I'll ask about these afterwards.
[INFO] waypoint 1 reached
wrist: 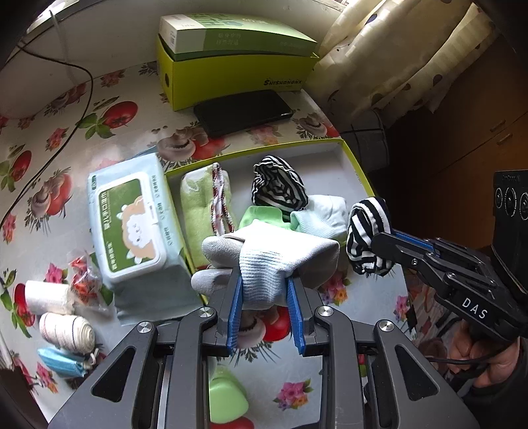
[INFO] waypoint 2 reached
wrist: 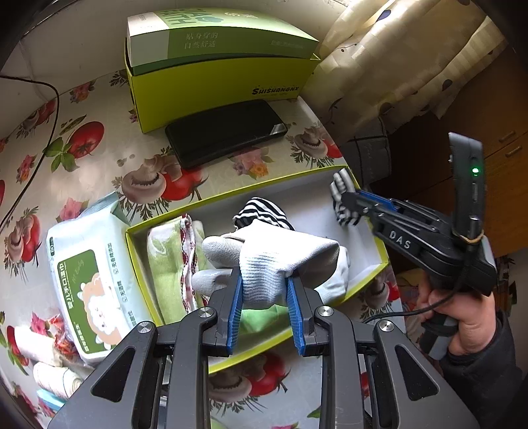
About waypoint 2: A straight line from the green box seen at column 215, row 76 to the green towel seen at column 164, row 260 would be 21.4 centimetres long.
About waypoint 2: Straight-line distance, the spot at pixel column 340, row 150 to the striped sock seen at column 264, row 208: 43.7 centimetres.
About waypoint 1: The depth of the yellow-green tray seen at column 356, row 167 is 30.2 centimetres.
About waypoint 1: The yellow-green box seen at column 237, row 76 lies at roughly 26.4 centimetres from the camera.
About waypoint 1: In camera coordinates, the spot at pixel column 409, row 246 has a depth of 12.1 centimetres.
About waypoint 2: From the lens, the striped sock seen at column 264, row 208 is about 19.7 centimetres away.
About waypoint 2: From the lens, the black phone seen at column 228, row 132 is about 24.6 centimetres away.
